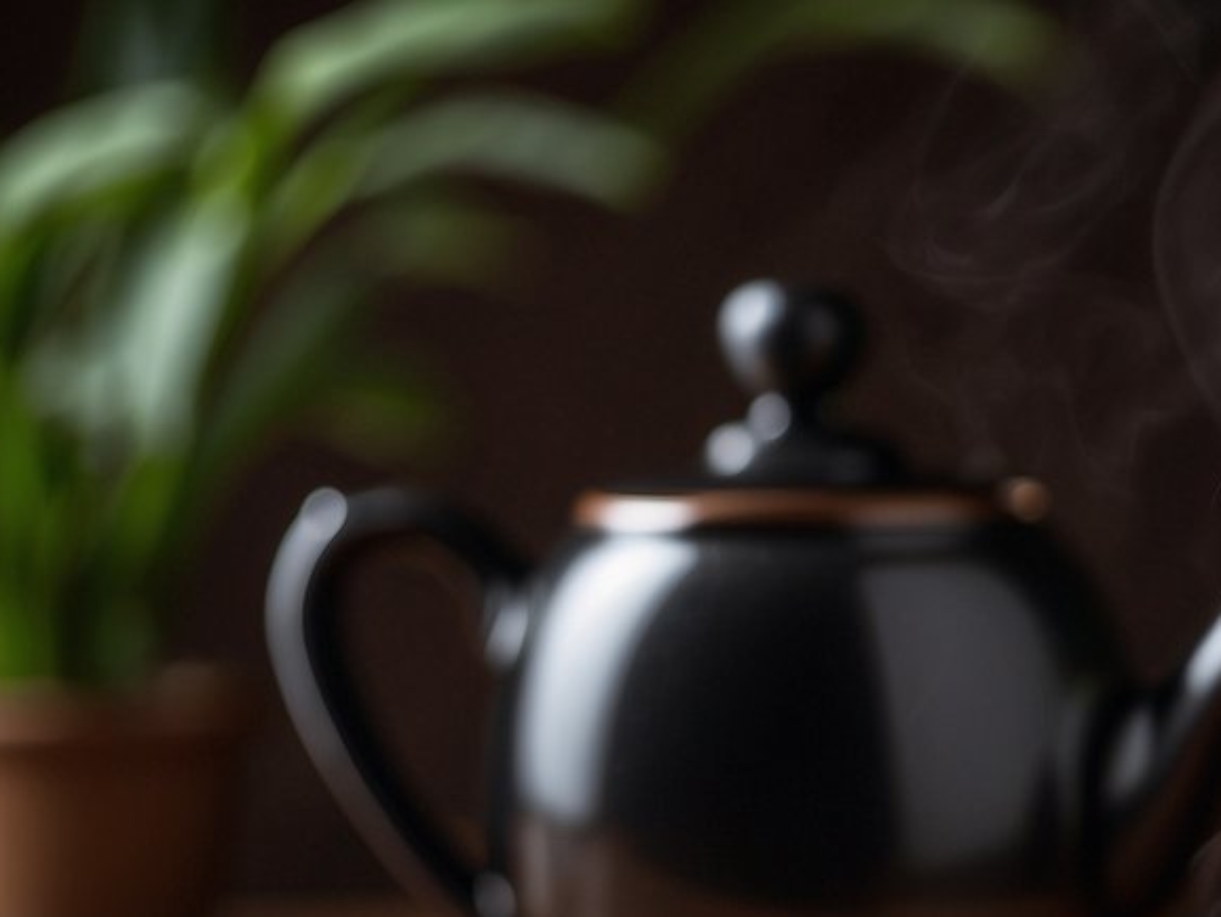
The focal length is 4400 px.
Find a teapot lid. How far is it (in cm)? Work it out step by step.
Location: (791, 436)
Edges: (586, 493), (1038, 493)
Span in the image = 1038 - 586 = 452 px
Actual span ≈ 8.4 cm
Depth = focal length * actual span / span in the image = 4400 * 8.4 / 452 = 81.8 cm
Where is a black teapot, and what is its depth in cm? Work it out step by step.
Location: (789, 791)
Edges: (296, 721), (1205, 829)
Span in the image = sqrt((1205 - 296)^2 + (829 - 721)^2) = 915 px
Actual span ≈ 16.7 cm
Depth = focal length * actual span / span in the image = 4400 * 16.7 / 915 = 80.3 cm
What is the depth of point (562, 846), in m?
0.804
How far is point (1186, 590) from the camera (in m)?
1.340
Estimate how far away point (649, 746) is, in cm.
79.6
